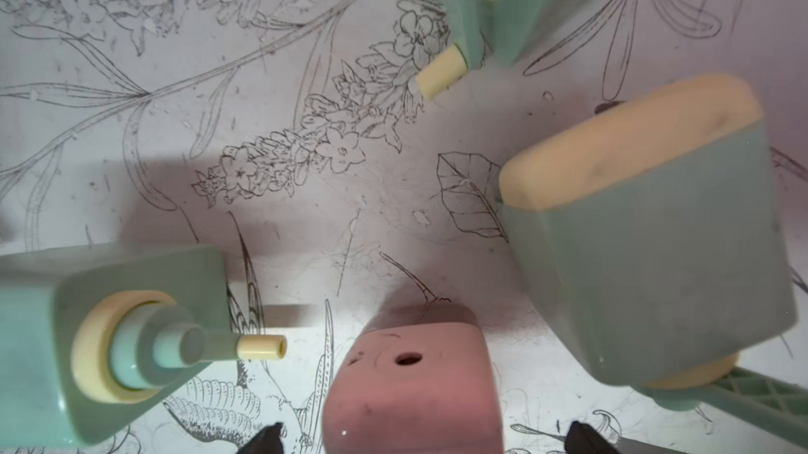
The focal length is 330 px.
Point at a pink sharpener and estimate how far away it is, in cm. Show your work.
Position in the image: (411, 411)
Edges: (324, 440), (501, 427)
Size in pixels = sqrt((501 - 324)^2 + (440 - 427)^2) = 177 px
Physical size: about 5.0 cm
Depth = focal length * physical size / size in pixels = 330 * 5.0 / 177 = 9.3 cm
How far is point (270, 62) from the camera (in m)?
0.151
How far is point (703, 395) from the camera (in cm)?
8.8
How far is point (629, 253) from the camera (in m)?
0.078
